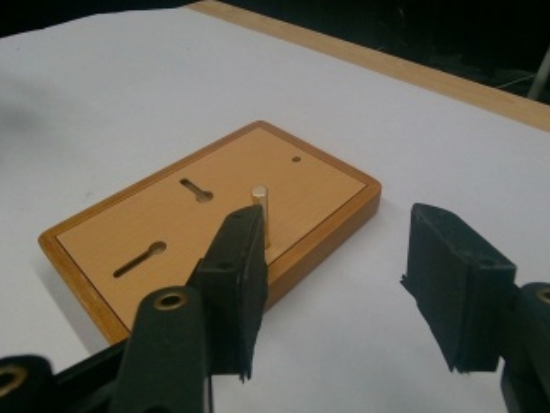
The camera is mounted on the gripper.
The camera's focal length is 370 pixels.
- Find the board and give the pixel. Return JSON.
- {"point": [201, 226]}
